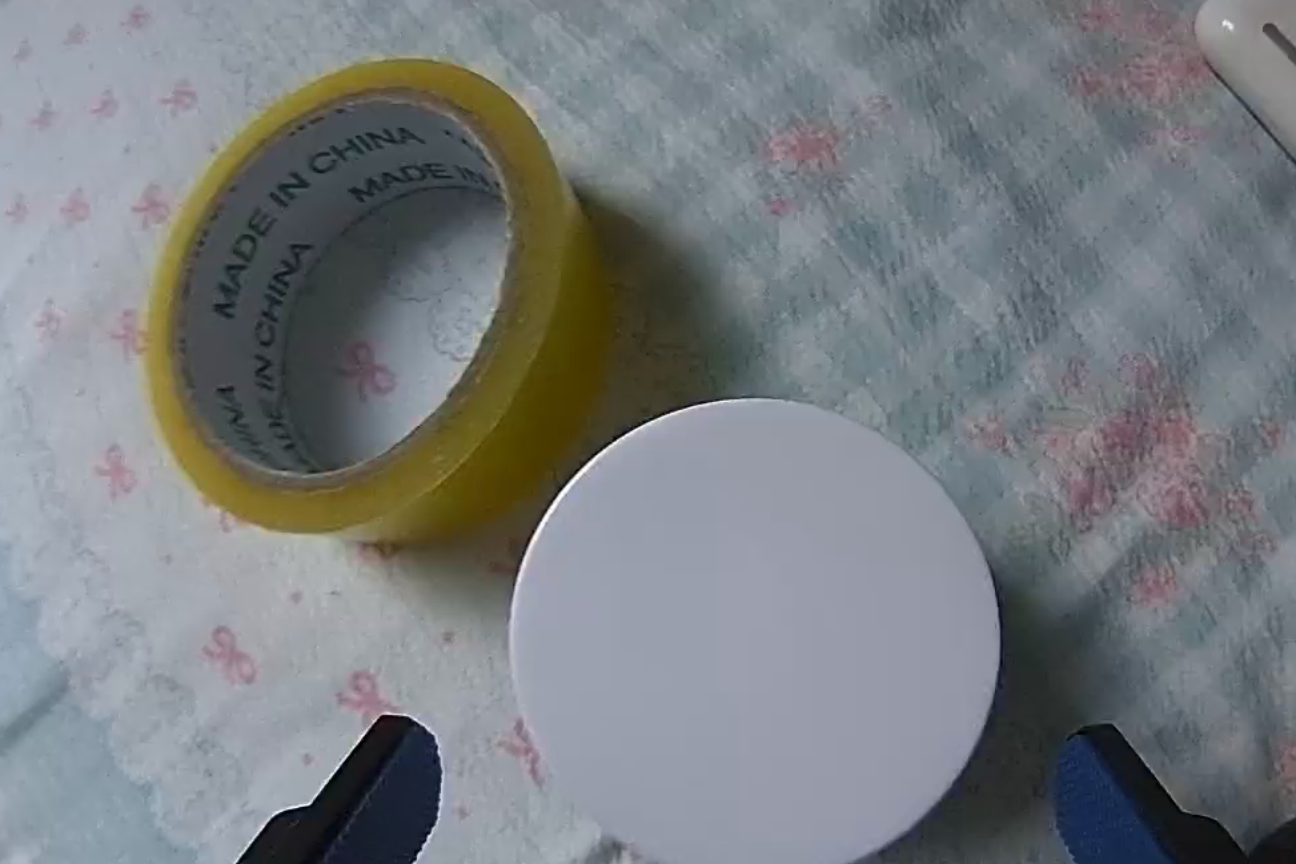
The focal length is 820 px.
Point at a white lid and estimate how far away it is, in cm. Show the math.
Pixel: (753, 613)
Edge pixels: (522, 562), (985, 716)
Span in pixels = √((985 - 522)² + (716 - 562)²) = 488 px
Real span ≈ 6.7 cm
Depth = focal length · real span / span in pixels = 820 · 6.7 / 488 = 11.3 cm
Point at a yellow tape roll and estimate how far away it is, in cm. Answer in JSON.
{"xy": [368, 139], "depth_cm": 14.7}
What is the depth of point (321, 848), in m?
0.074
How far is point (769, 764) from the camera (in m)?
0.108
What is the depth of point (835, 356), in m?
0.162
